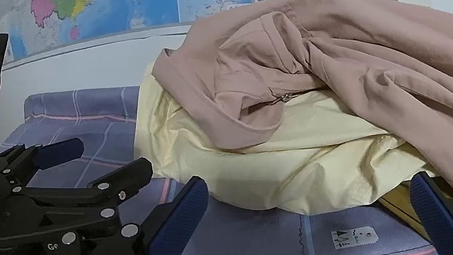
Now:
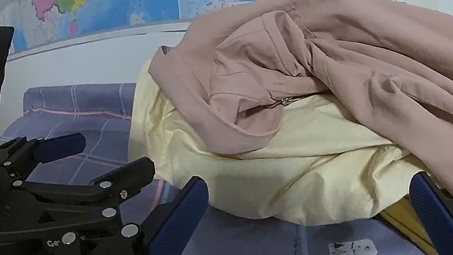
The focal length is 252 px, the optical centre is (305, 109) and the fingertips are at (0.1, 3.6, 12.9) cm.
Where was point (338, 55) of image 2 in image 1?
[334, 53]
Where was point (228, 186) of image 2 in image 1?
[233, 180]
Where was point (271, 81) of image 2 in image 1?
[271, 79]
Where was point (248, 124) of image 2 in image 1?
[251, 120]
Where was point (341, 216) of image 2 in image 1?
[343, 204]
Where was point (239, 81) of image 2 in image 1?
[241, 79]
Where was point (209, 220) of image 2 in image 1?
[215, 214]
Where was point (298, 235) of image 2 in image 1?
[302, 224]
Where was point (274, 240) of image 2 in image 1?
[280, 230]
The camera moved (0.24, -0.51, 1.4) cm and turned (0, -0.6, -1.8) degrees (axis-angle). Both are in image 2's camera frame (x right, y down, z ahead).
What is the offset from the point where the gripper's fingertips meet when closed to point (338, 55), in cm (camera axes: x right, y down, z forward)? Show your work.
In image 1: (334, 53)
Lens distortion: small
With the camera's turn undone = (334, 53) rotated by (0, 0.6, 1.8) degrees = (338, 54)
Parallax in y = 54 − 55 = -1 px, too small to triangulate
Depth ≈ 26.4 cm
Right of the camera ≈ 3.6 cm
Down from the camera ≈ -5.8 cm
Offset = (right, down, depth) − fingertips = (3.6, -5.8, 26.4) − (0.1, 3.6, 12.9) = (3.5, -9.4, 13.5) cm
Would the fingertips close on that exact spot? no
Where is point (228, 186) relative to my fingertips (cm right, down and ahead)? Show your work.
In image 1: (233, 180)
Lens distortion: small
With the camera's turn undone = (233, 180) rotated by (0, 0.6, 1.8) degrees = (234, 178)
Parallax in y = 178 − 186 = -8 px, too small to triangulate
Depth ≈ 22.5 cm
Right of the camera ≈ -7.4 cm
Down from the camera ≈ 7.3 cm
Offset = (right, down, depth) − fingertips = (-7.4, 7.3, 22.5) − (0.1, 3.6, 12.9) = (-7.5, 3.7, 9.6) cm
Would the fingertips close on that exact spot? no
